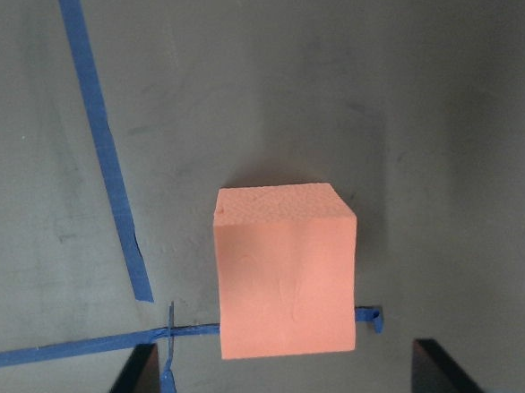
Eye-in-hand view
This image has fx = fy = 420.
<question>Would moving the gripper 2.5 cm in its pointing direction leave it still before the orange block? Yes or no?</question>
<answer>no</answer>
<question>Move the jaws to point at the orange block: how far each way?</question>
<answer>right 0.1 cm / up 4.1 cm</answer>
